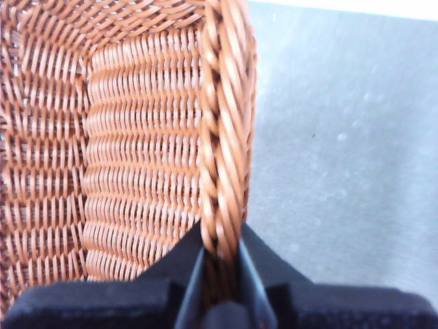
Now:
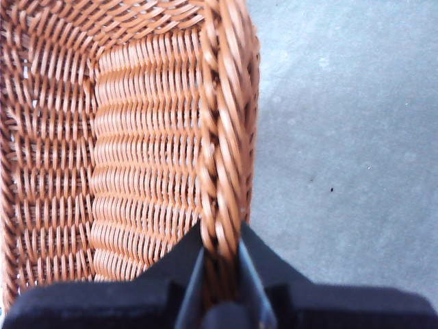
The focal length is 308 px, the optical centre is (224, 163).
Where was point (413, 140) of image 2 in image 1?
[299, 234]
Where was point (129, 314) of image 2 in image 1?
on the gripper
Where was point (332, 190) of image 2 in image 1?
hidden
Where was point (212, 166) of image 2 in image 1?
moved
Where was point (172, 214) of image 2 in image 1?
moved
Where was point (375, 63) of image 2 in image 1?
[270, 164]
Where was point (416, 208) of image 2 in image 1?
hidden
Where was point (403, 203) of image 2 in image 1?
hidden
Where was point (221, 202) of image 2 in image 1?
moved
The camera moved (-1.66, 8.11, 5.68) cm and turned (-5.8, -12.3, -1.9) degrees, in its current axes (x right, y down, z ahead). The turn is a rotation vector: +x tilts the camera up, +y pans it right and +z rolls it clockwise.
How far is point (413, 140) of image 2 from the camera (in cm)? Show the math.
Same point in image 1: (299, 234)
Lens distortion: small
Corrected for the turn = (299, 234) rotated by (5.8, 12.3, 1.9) degrees = (370, 210)
Disparity in y = 210 - 140 = 70 px
Pixels from centre = 210 - 163 = 47 px
Depth = (focal length * move down - pixels from centre * move ahead) / disparity = (308 * 8.11 - 47 * 5.68) / 70 = (2497.88 - 266.96) / 70 = 2230.92 / 70 = 31.9 cm
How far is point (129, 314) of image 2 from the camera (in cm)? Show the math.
Same point in image 1: it moves with the camera, so can't triangulate
Depth by eye: about 5.3 cm
